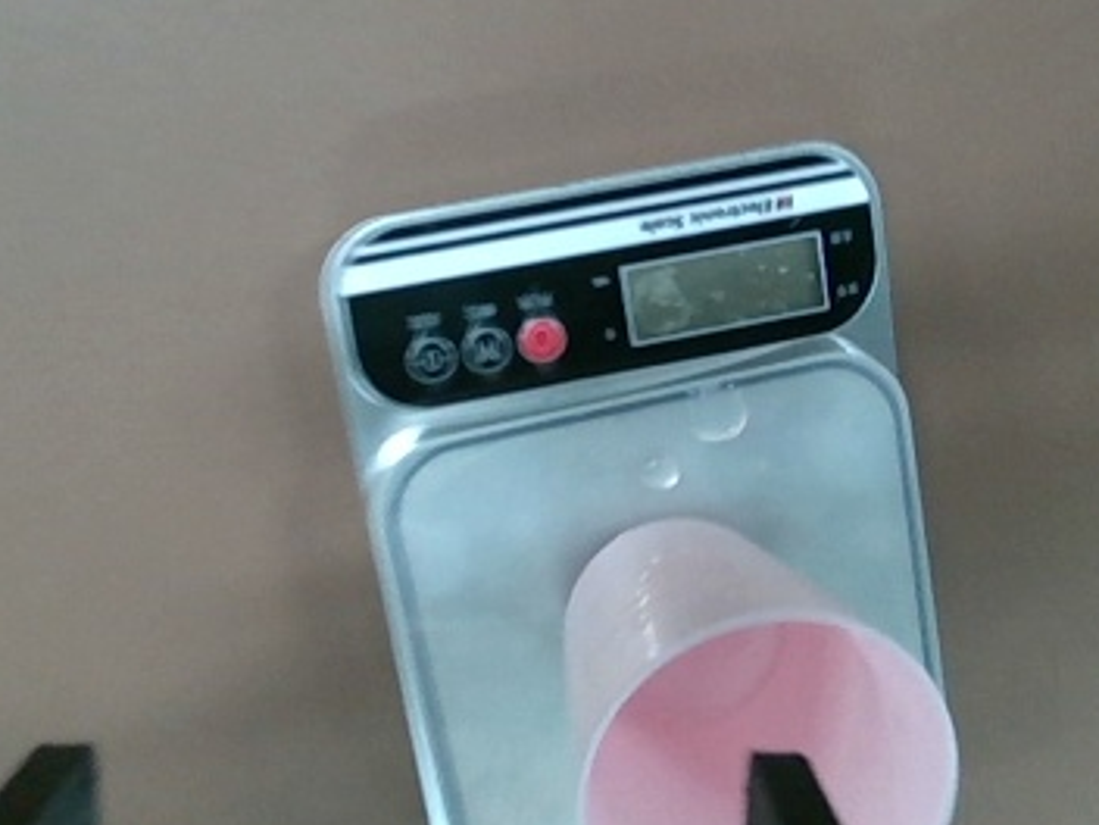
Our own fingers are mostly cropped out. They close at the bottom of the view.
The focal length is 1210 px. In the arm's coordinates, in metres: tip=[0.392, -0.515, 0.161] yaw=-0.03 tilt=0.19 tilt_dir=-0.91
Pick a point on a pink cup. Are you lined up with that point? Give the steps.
Pink cup: pixel (750, 657)
Where the gripper would land: (387, 432)
Gap right in the image ≈ 0.094 m
Gap up in the image ≈ -0.062 m
Image right, in the arm's axes = (cos(yaw), sin(yaw)) = (cos(-0.03), sin(-0.03)) = (1.000, -0.030)
Image up, in the arm's axes = (-sin(yaw), cos(yaw)) = (0.030, 1.000)
Move = gap right × image right + gap up × image up = 0.094 × (1.000, -0.030) + (-0.062) × (0.030, 1.000) = (0.092, -0.065) m
Target = tip + move = (0.392, -0.515) + (0.092, -0.065) = (0.484, -0.580) m
Length of the move = √(0.092² + (-0.065)²) = 0.113 m
Lined up (within 0.02 m)? 0.113 ≥ 0.02, so no
